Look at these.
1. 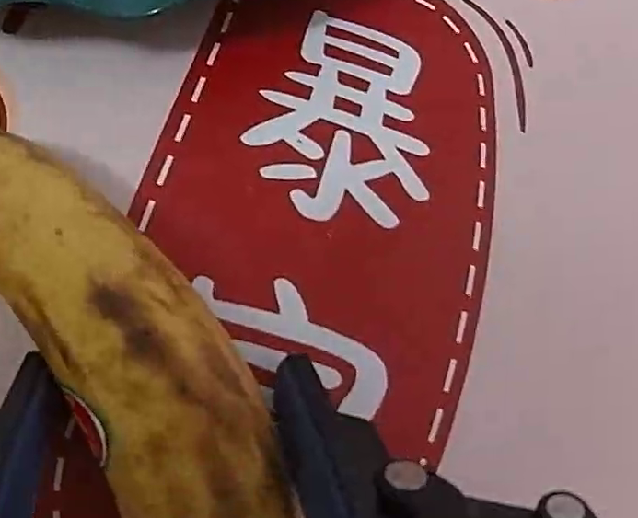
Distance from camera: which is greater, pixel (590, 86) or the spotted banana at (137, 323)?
Pixel (590, 86)
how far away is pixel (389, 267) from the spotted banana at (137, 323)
~0.072m
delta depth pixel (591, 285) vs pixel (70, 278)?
~0.070m
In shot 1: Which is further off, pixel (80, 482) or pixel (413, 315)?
Pixel (413, 315)
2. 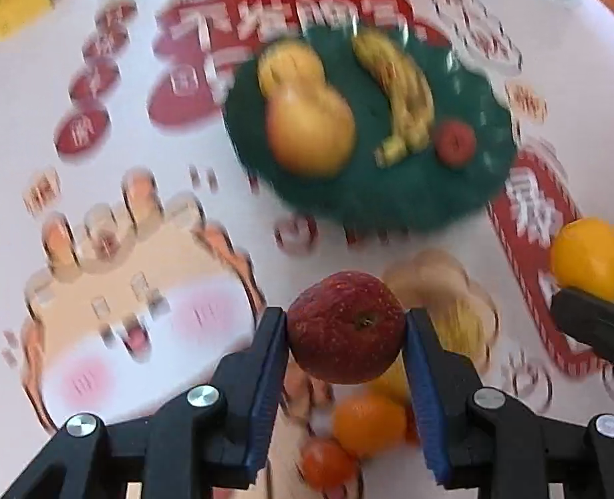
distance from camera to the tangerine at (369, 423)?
~0.194m
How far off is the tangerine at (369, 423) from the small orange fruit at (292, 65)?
~0.246m
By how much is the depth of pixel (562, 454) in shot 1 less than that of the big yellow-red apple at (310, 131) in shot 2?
0.106m
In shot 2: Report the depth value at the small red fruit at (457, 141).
~0.289m
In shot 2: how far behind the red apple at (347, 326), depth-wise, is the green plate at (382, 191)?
~0.187m
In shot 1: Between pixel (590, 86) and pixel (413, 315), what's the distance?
~0.122m
